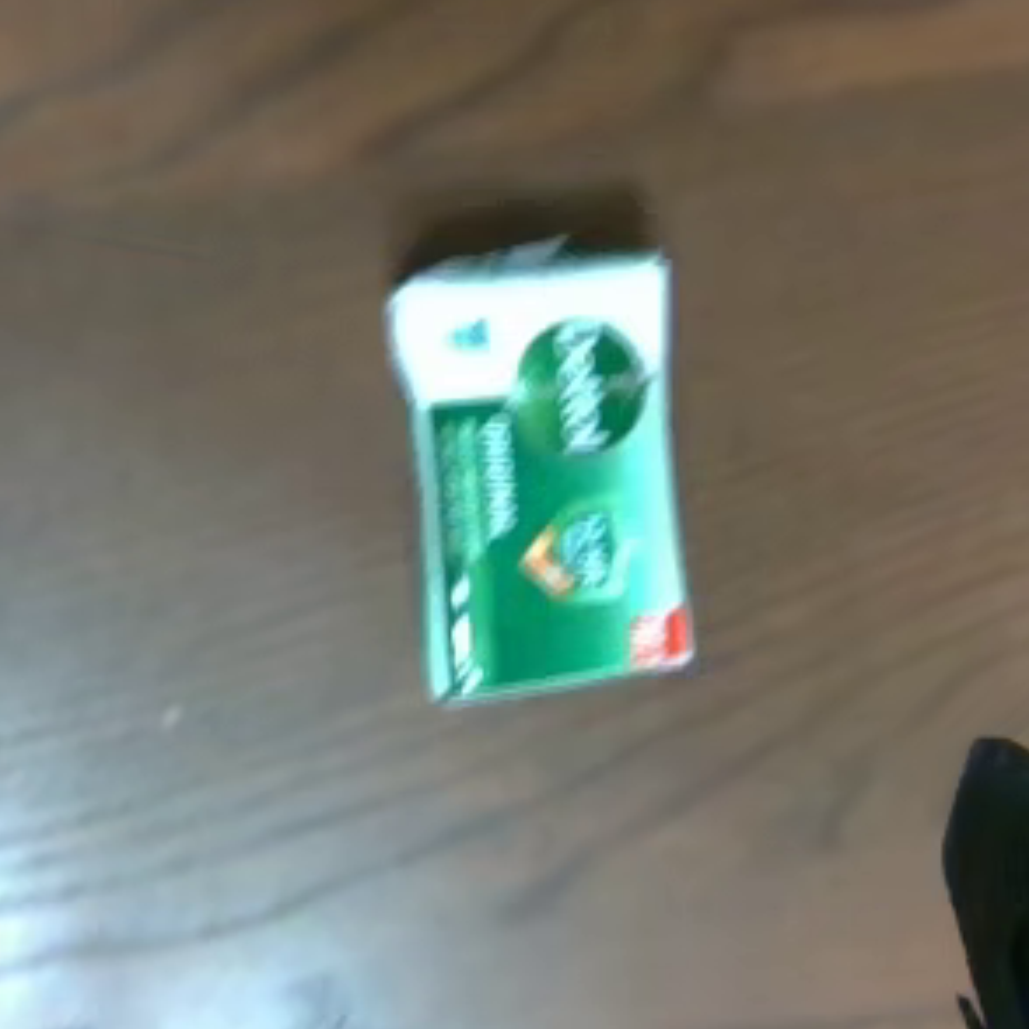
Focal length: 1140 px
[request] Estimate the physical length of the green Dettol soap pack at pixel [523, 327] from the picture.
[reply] 9.0 centimetres
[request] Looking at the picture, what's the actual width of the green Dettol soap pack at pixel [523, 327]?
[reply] 5.1 centimetres
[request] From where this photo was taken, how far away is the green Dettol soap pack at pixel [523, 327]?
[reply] 22.5 centimetres
